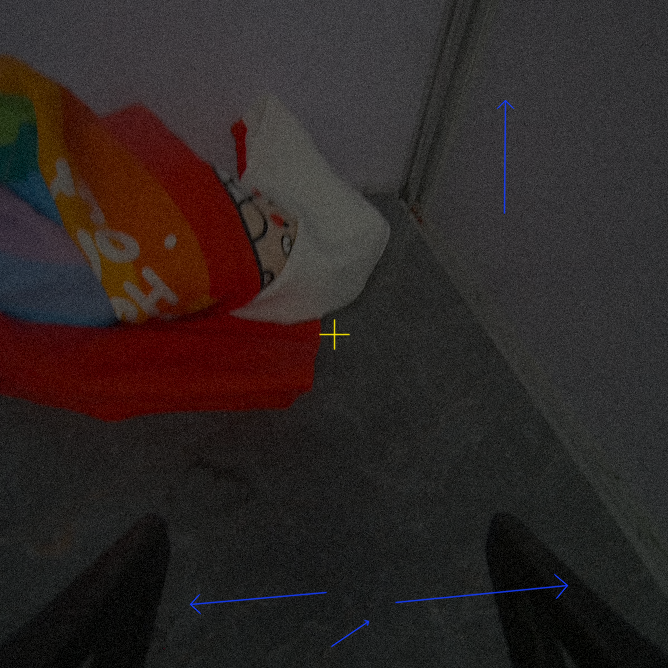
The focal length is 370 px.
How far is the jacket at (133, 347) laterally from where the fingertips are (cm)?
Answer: Probably 10.8 centimetres to the left.
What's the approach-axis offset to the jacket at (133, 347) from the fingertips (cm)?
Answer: 12.4 centimetres forward.
